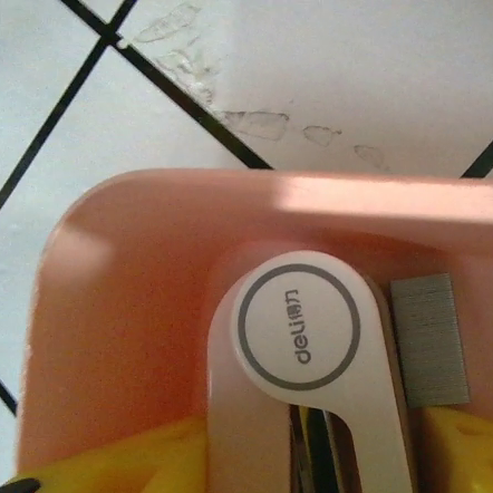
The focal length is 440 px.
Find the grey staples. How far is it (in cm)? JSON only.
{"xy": [429, 340], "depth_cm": 9.0}
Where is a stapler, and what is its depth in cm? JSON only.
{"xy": [300, 335], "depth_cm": 7.5}
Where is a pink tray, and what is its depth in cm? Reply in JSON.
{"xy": [122, 290], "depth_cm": 8.0}
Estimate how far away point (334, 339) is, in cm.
7.5
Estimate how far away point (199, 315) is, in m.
0.103
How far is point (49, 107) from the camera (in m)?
0.125
